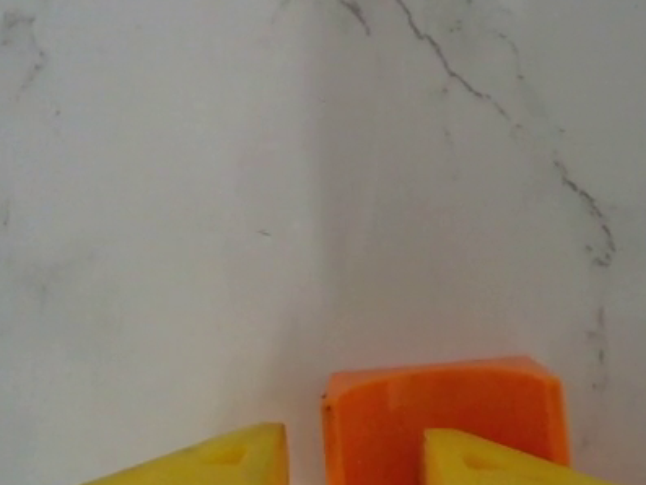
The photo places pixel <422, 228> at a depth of 102 mm.
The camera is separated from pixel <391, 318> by 102 mm.
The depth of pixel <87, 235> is 107 mm.
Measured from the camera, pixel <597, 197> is 100 mm away.
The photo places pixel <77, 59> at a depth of 107 mm.
